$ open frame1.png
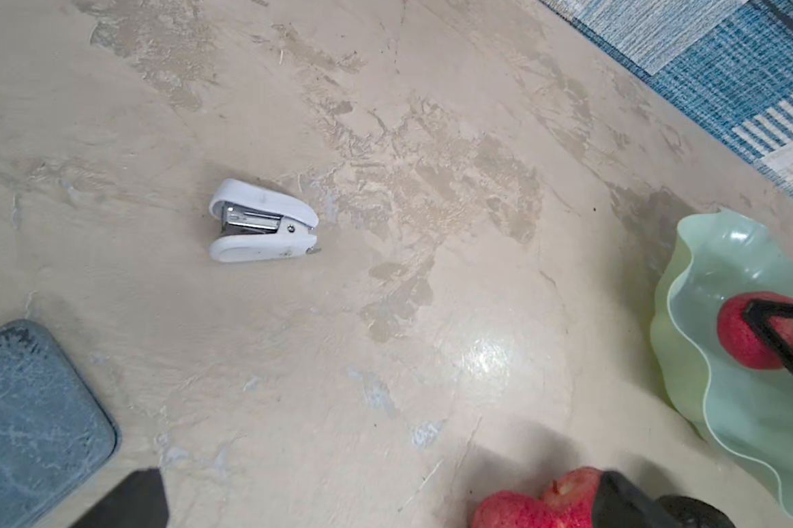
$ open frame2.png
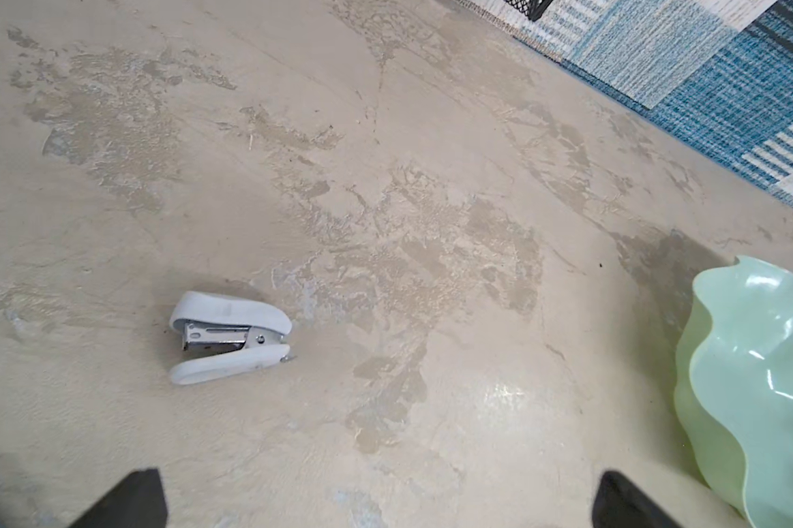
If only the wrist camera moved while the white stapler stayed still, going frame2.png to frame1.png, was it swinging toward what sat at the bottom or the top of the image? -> the bottom
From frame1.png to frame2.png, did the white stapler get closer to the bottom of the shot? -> yes
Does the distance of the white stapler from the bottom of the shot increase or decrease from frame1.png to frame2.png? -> decrease
